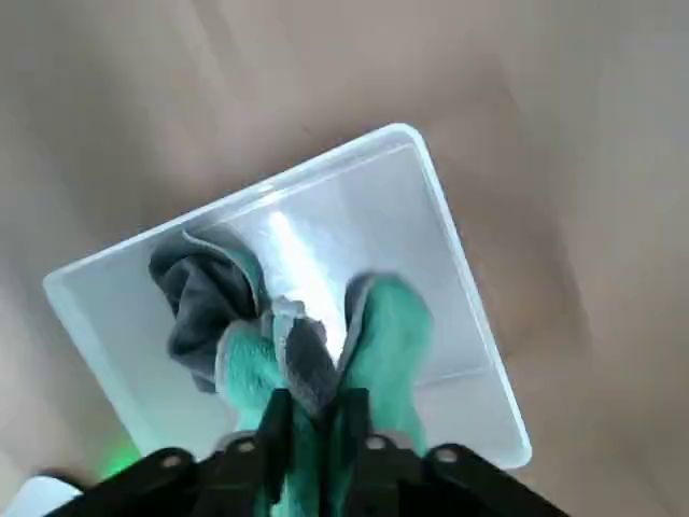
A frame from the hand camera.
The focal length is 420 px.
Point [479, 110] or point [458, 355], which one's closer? The closer one is point [479, 110].
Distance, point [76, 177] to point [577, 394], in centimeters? The distance is about 51.0 cm.
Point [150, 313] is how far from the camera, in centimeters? Estimated at 37.6 cm.
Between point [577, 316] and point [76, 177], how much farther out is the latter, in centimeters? It's 6.1 cm farther away.
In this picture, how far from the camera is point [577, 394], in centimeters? 36.7 cm, roughly.
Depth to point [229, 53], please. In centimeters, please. Looks like 32.8 cm.
